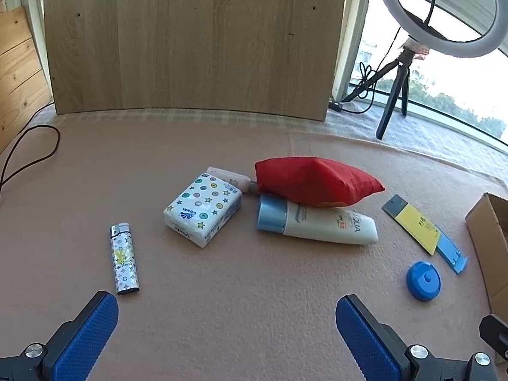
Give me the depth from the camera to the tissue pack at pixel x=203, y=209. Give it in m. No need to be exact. 0.27 meters
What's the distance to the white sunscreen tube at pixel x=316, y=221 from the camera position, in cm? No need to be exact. 27 centimeters
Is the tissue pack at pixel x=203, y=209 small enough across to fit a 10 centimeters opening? yes
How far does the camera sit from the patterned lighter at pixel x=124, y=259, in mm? 250 millimeters
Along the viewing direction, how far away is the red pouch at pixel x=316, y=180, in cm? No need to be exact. 24 centimeters
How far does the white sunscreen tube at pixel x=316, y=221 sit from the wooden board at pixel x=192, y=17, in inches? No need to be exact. 15 inches
